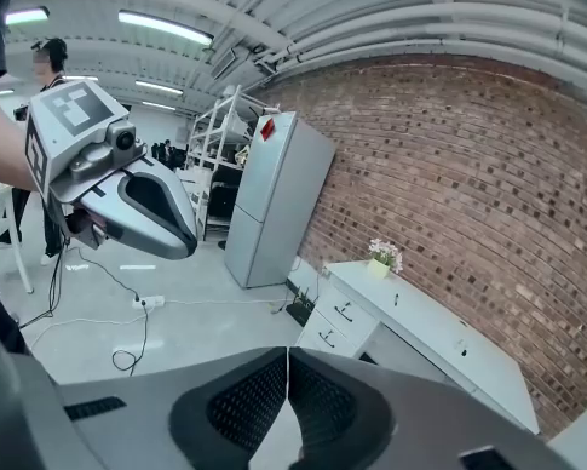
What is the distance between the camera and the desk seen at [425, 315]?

About 71.5 centimetres

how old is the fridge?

can't tell from the photo

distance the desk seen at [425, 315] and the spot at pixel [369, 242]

About 75.0 centimetres

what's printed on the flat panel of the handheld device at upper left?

It has a blocky black/grey and white square marker, like a fiducial tag.

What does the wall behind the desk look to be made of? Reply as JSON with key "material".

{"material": "brick"}

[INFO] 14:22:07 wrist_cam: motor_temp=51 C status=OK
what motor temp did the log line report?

51 C

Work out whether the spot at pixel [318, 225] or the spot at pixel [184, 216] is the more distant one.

The spot at pixel [318, 225]

